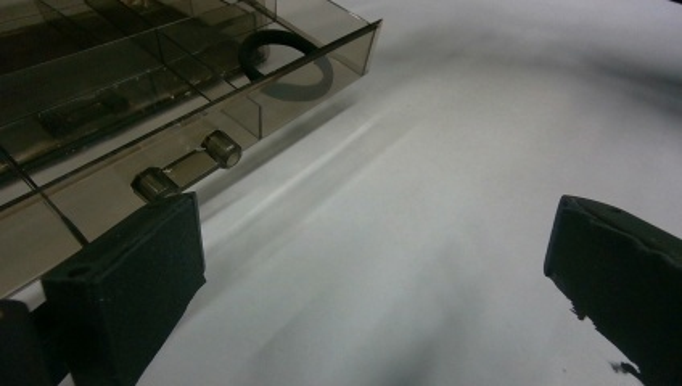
> Could you estimate how far the latch near (188, 166) is from the camera?
4.5 in
> How far from the camera would you say the spot at (171, 206) is?
2.9 in
> Camera-to-spot at (578, 214) range?
2.9 in
> What's the distance from my viewpoint to the spot at (459, 190)?
7.2 in
> How far away from the viewer does the spot at (105, 227) sit?
3.9 in
> The spot at (544, 116): less than 20 in from camera? (yes/no)
yes
